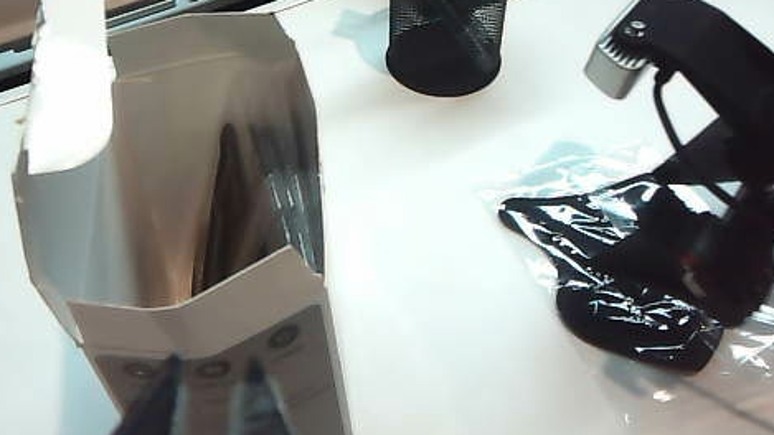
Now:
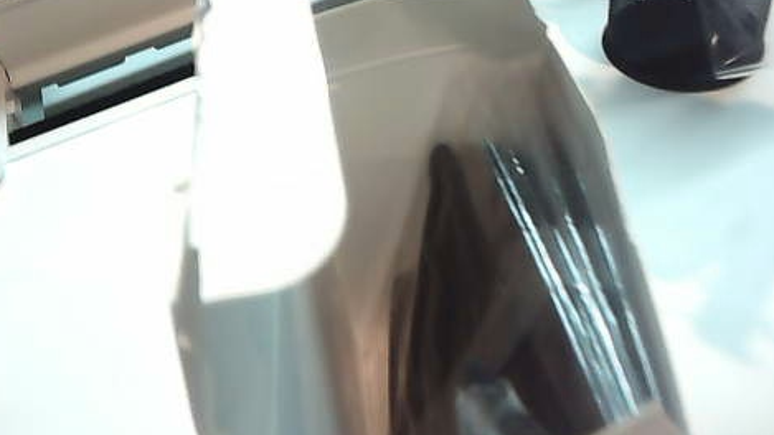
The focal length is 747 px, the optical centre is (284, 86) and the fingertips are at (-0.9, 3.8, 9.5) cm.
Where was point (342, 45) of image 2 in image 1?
[157, 49]
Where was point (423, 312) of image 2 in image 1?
[211, 240]
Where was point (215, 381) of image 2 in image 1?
[41, 231]
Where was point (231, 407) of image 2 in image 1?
[53, 247]
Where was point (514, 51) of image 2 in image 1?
[275, 58]
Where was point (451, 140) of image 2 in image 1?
[233, 120]
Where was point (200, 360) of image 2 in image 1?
[29, 208]
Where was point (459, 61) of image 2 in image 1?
[238, 64]
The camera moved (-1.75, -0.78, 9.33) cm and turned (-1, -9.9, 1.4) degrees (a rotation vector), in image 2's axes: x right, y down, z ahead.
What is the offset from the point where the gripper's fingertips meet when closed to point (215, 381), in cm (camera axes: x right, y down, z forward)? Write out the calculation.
Match in image 1: (41, 231)
Lens distortion: small
Without the rotation = (41, 231) rotated by (1, 9.9, -1.4) degrees = (181, 216)
Parallax in y = 216 − 381 = -165 px
Pixels from centre = 216 − 86 = 130 px
Depth = (focal length × move down − pixels from centre × move ahead) / parallax = (747 × (-0.78) − 130 × 9.33) / (-165) = (-582.66 − 1212.9) / (-165) = -1795.56 / (-165) = 10.9 cm
Right of the camera = (x − centre x) × depth / focal length = (215 − 284) × 10.9 / 747 = -1.0 cm
Down from the camera = (y − centre y) × depth / focal length = (381 − 86) × 10.9 / 747 = 4.3 cm
From the fingertips = (right, down, depth) − fingertips = (-1.0, 4.3, 10.9) − (-0.9, 3.8, 9.5) = (-0.1, 0.5, 1.4) cm
Is that point where the fingertips would close? maybe
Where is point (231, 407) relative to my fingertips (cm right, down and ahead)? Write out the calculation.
Match in image 1: (53, 247)
Lens distortion: small
Without the rotation = (53, 247) rotated by (1, 9.9, -1.4) degrees = (193, 232)
Parallax in y = 232 − 407 = -175 px
Pixels from centre = 232 − 86 = 146 px
Depth = (focal length × move down − pixels from centre × move ahead) / parallax = (747 × (-0.78) − 146 × 9.33) / (-175) = (-582.66 − 1362.18) / (-175) = -1944.84 / (-175) = 11.1 cm
Right of the camera = (x − centre x) × depth / focal length = (231 − 284) × 11.1 / 747 = -0.8 cm
Down from the camera = (y − centre y) × depth / focal length = (407 − 86) × 11.1 / 747 = 4.8 cm
From the fingertips = (right, down, depth) − fingertips = (-0.8, 4.8, 11.1) − (-0.9, 3.8, 9.5) = (0.1, 1.0, 1.6) cm
Is that point where the fingertips would close? maybe
